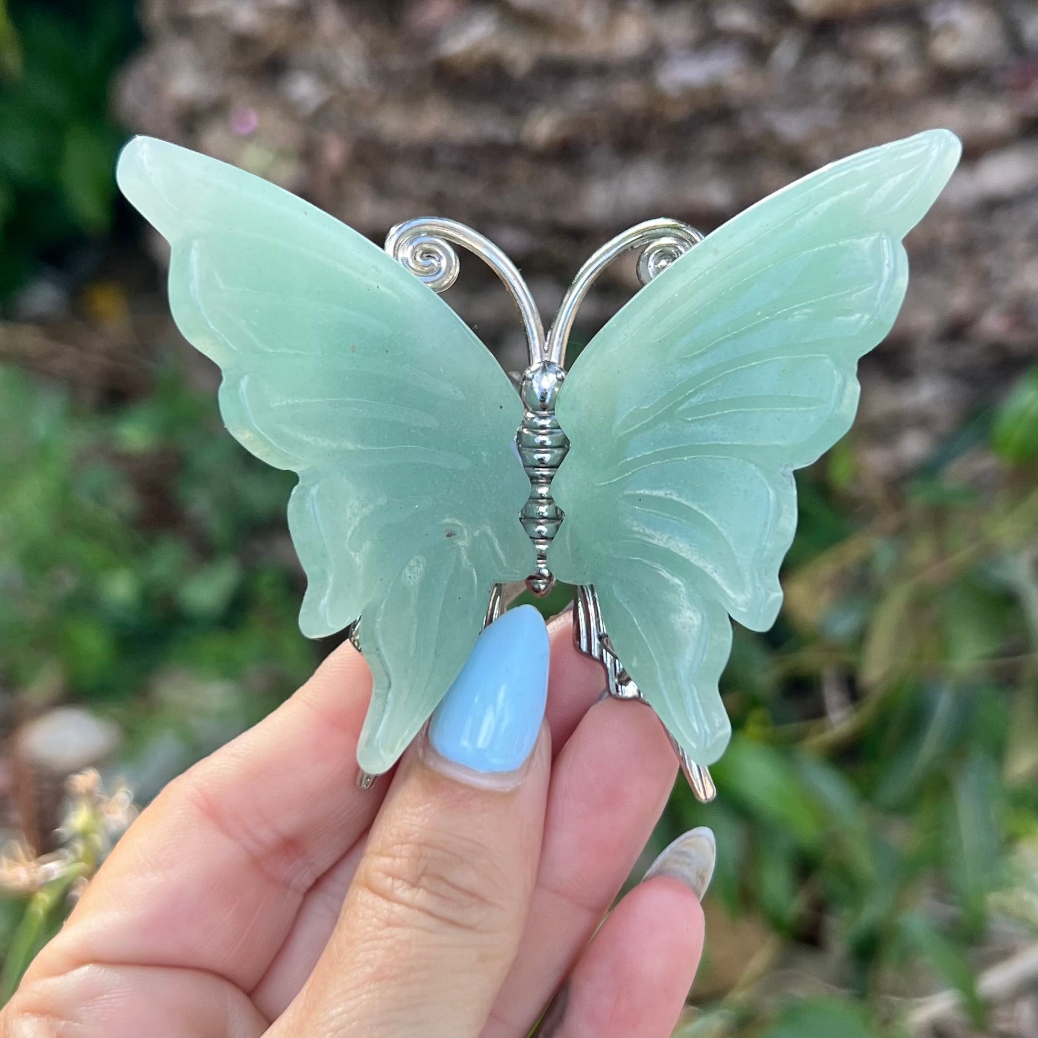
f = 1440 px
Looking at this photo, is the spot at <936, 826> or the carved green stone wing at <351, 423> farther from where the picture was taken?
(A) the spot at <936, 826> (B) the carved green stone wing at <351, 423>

A

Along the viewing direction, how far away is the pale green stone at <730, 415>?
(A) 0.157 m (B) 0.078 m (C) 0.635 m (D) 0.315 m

A

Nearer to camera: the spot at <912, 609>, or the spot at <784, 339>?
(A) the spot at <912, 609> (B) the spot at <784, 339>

B

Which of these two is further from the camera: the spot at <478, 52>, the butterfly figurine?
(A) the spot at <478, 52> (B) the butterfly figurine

A

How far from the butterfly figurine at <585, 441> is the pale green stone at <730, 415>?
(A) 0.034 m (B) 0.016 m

B

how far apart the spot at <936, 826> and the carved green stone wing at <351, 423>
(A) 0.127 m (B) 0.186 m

A

